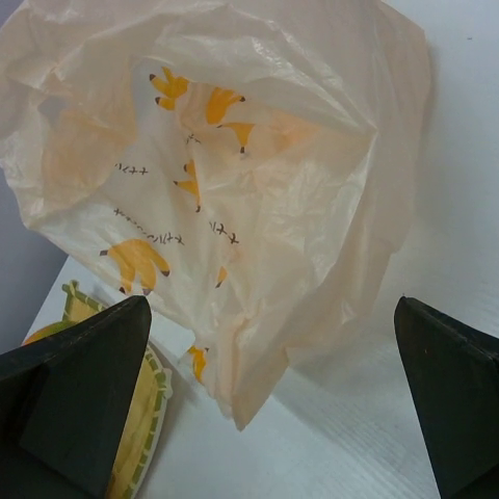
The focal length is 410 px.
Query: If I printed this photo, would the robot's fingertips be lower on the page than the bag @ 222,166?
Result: Yes.
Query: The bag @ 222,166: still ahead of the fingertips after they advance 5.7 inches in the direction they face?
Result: Yes.
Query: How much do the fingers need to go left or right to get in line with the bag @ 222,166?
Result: Left 4.3 centimetres.
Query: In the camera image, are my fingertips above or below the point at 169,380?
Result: Above.
